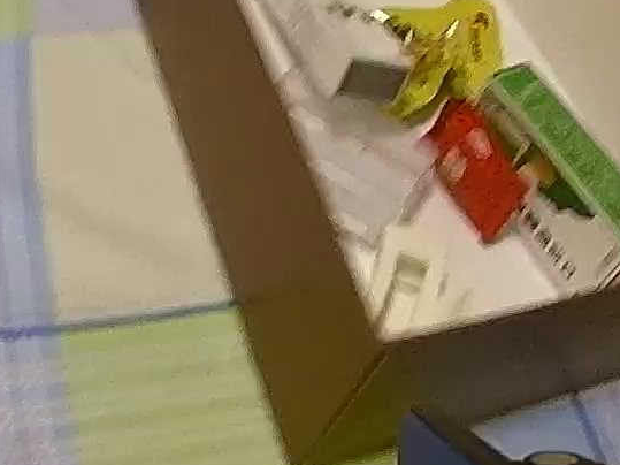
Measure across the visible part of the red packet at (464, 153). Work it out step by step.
Real span ≈ 6.2 cm
Endpoints: (438, 115), (509, 219)
Apparent span = √((509 - 438)² + (219 - 115)²) = 126 px
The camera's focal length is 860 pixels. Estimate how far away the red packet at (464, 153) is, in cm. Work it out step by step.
Distance = focal length × real span / apparent span = 860 × 6.2 / 126 = 42.3 cm
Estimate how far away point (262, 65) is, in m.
0.292
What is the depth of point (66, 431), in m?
0.328
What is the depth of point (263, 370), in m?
0.345
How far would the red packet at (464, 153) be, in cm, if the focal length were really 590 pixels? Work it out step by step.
Distance = focal length × real span / apparent span = 590 × 6.2 / 126 = 29.0 cm
